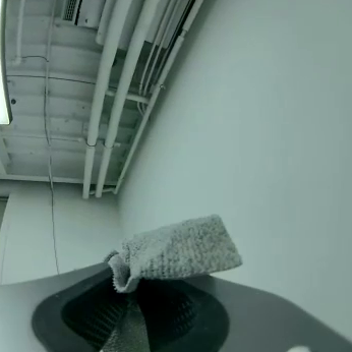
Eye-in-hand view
Any idea how far the surface at 10,262 is from the surface at 156,45?
Around 97.0 inches, point to point.

Checking: how far is the surface at 31,68 from my camera right now?
That's 32.3 inches.

What's the additional depth of the surface at 57,156 compared with the surface at 10,262?
Around 29.2 inches deeper.

Which is nearer in depth, the surface at 138,201 or the surface at 238,127?
The surface at 238,127.

